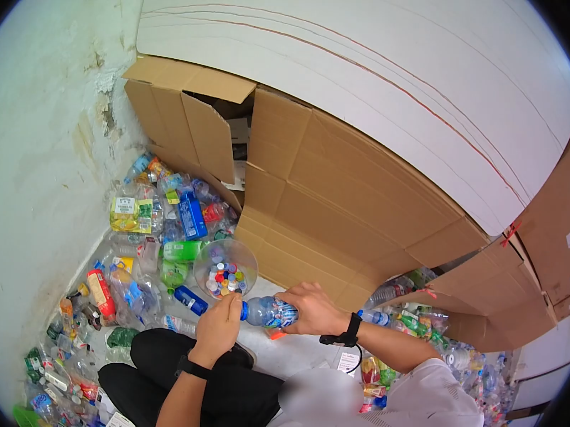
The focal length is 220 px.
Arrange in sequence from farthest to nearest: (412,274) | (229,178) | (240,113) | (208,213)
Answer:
(412,274) → (208,213) → (240,113) → (229,178)

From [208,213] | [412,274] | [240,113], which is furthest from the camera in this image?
[412,274]

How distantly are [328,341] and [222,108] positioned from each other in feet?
2.49

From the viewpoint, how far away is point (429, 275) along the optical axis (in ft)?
3.42

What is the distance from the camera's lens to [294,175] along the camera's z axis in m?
0.60

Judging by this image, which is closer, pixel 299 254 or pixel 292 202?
pixel 292 202

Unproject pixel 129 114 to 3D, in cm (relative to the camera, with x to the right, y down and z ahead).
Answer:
(-56.0, -36.8, 58.6)

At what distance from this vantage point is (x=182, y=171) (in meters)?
0.82

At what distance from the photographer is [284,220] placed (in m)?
0.84

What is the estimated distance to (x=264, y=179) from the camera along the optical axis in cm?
65.3

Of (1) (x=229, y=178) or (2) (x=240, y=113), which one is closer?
(1) (x=229, y=178)

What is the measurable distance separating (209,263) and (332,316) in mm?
635

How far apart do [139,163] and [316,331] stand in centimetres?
88.1

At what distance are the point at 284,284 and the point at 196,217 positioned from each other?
0.47 meters

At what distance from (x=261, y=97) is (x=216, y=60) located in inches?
37.29

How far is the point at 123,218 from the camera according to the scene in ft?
2.24

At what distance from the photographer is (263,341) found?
79.0cm

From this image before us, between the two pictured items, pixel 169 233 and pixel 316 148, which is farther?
pixel 169 233

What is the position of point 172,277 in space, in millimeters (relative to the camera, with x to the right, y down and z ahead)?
(-436, 250, 740)

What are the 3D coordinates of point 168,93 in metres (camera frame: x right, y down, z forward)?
(-0.275, -0.291, 0.414)

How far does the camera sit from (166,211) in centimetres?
77.3

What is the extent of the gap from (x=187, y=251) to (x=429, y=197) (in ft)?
2.52

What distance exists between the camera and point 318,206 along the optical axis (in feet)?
2.27
